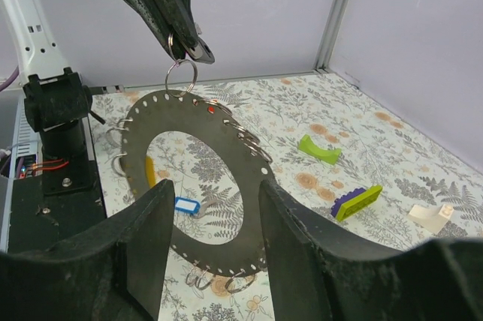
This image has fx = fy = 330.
What's the sideways correction so the jaws line up with the blue key located at (x=185, y=205)?
=> 0.047 meters left
Please tell me the depth of the blue key located at (x=185, y=205) as seen from the camera.
=> around 0.488 meters
